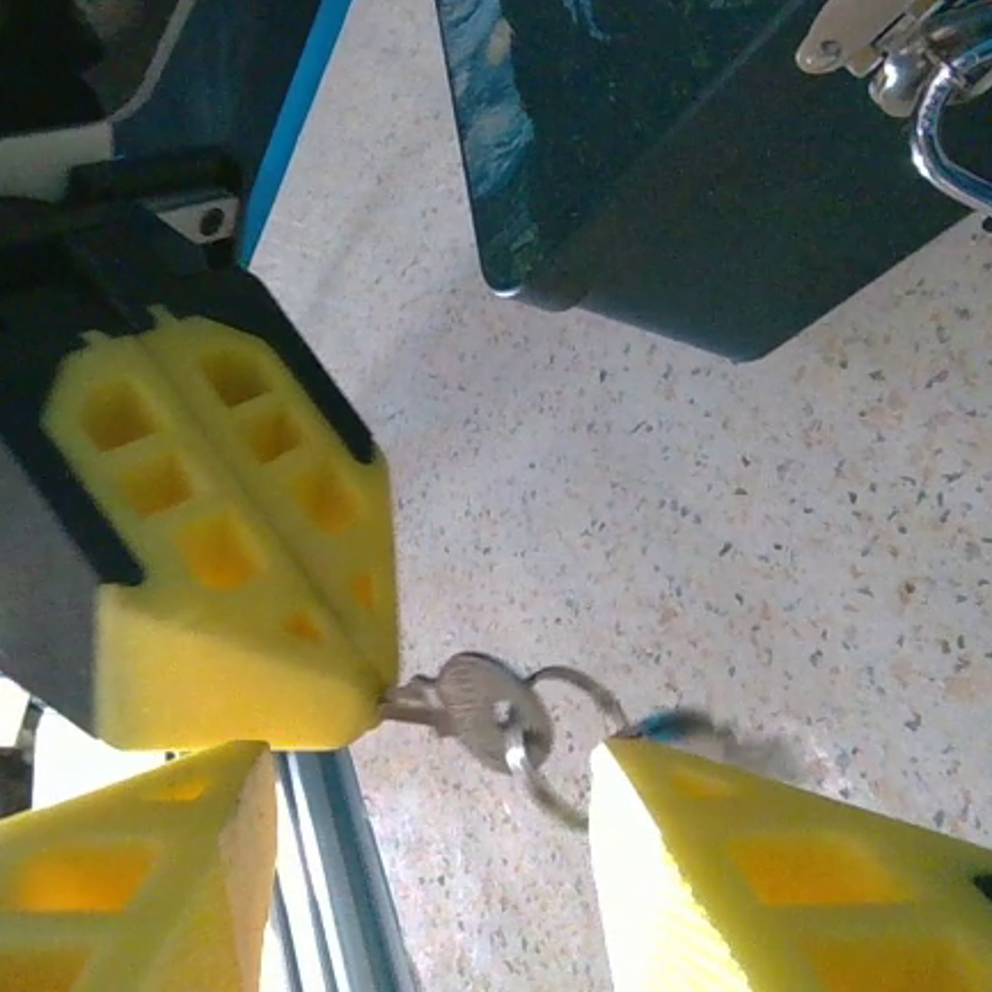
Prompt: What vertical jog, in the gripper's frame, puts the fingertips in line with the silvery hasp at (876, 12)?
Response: Up: 2.8 inches

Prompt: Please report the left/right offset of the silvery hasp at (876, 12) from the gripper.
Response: Right: 2.6 inches

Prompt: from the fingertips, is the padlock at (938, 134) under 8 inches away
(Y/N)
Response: Y

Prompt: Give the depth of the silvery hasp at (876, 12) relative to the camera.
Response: Approximately 5.3 inches

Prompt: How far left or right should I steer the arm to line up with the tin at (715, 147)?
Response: Right: 2.0 inches

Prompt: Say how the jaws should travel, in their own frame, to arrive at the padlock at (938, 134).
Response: Right: 3.3 inches, up: 2.1 inches and forward: 3.4 inches

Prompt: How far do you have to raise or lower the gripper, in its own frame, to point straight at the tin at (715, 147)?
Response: Up: 2.0 inches

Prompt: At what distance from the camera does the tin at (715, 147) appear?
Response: Approximately 6.1 inches

